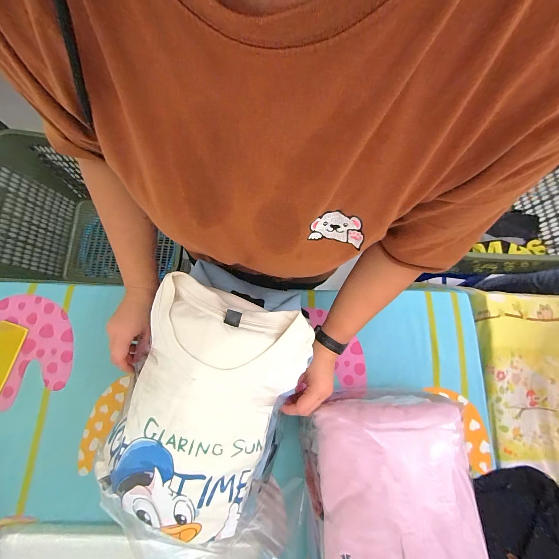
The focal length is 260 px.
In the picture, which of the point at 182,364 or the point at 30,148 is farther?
the point at 30,148

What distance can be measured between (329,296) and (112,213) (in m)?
0.41

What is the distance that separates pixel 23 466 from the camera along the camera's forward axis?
0.48 m

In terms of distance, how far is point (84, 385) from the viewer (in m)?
0.53

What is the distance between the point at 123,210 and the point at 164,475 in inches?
13.78

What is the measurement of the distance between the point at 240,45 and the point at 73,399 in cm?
64.2

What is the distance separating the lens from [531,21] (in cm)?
11.4

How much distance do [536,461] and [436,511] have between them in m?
0.37

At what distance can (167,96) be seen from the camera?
17.1 centimetres

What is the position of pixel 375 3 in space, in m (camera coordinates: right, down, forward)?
(0.042, -0.123, 0.116)

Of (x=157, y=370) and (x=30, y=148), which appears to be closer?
(x=157, y=370)

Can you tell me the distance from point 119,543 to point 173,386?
0.39 meters

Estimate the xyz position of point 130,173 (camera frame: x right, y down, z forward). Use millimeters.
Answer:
(-134, -95, 235)

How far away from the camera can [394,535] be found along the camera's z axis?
0.999ft

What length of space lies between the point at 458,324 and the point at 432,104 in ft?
1.81

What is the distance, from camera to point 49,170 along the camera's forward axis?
86.7 centimetres

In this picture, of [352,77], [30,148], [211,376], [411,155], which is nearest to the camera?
[352,77]

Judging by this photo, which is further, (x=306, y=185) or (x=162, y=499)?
(x=162, y=499)

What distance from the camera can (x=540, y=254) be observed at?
84.8 cm

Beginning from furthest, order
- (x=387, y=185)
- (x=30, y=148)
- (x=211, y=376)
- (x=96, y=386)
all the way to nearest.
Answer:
(x=30, y=148)
(x=96, y=386)
(x=211, y=376)
(x=387, y=185)

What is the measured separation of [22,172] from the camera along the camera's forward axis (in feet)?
2.60

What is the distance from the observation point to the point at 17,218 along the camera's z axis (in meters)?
0.79

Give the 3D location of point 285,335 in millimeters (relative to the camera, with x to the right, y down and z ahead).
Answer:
(7, 70, 332)
